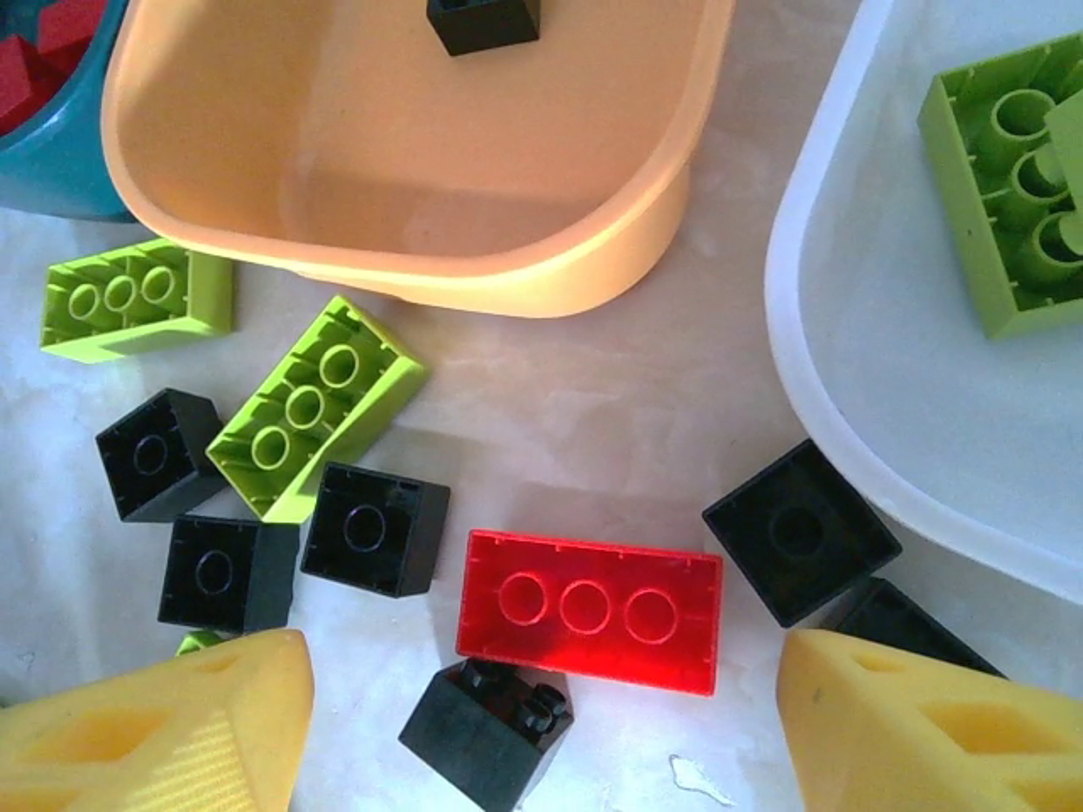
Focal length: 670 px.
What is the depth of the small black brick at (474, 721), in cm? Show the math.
Real span ≈ 3.3 cm
Opposite edges: (425, 690), (545, 766)
Apparent span = sqrt((545 - 425)^2 + (766 - 690)^2) = 142 px
Depth = focal length * real span / apparent span = 670 * 3.3 / 142 = 15.6 cm
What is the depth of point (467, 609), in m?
0.17
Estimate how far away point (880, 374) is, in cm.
17.1
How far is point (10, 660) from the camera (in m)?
0.24
